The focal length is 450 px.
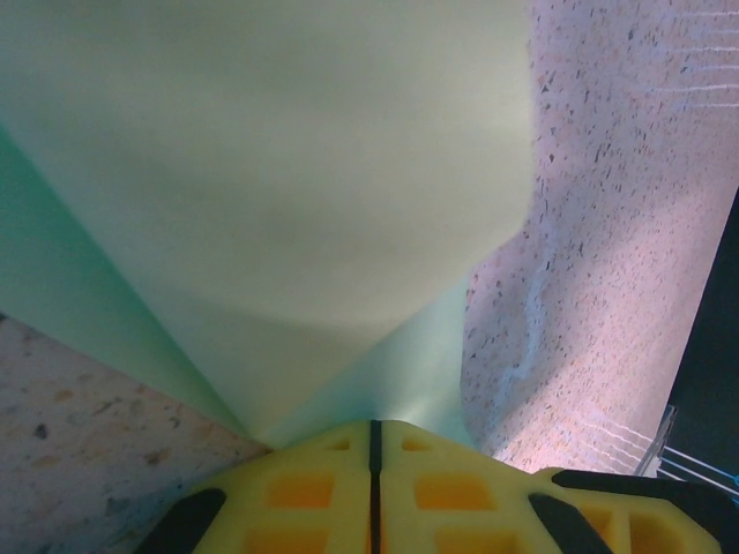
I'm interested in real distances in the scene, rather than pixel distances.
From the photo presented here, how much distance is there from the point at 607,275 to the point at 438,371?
0.123 m

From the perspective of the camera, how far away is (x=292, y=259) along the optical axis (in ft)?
0.222

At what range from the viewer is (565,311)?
6.49 inches

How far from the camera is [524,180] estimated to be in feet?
0.374

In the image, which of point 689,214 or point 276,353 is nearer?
point 276,353

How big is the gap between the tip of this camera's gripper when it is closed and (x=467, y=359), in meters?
0.038

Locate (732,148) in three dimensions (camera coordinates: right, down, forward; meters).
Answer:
(0.276, -0.097, 0.338)

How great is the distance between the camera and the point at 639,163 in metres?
0.180

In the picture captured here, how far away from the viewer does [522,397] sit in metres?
0.158

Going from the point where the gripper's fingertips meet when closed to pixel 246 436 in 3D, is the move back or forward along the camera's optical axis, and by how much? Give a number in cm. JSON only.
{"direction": "back", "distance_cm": 2.1}

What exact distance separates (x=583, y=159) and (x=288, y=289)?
112mm

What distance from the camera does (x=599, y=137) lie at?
143mm

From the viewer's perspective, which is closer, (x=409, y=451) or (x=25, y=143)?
(x=25, y=143)

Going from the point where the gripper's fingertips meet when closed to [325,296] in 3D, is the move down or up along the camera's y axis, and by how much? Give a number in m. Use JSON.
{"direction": "up", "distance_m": 0.031}

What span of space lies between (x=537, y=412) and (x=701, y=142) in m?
0.195

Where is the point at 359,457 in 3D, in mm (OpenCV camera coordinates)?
(-2, 29, 72)

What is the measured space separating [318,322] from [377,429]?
0.024 metres

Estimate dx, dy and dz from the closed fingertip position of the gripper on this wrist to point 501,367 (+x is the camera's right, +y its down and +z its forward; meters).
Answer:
(0.039, -0.006, 0.044)

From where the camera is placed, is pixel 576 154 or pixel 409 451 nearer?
pixel 409 451

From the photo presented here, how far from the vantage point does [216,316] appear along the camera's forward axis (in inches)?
2.40

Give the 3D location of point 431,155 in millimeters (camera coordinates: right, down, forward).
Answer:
(12, -23, 85)

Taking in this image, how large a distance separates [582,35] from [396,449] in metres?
0.112

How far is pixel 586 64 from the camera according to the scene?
121mm

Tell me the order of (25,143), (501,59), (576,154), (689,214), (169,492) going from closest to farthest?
(25,143)
(169,492)
(501,59)
(576,154)
(689,214)

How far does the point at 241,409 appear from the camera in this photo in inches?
2.71

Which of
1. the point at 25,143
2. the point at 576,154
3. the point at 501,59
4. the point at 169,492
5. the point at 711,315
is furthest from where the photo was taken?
the point at 711,315

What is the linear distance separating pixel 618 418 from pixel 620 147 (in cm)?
22.3
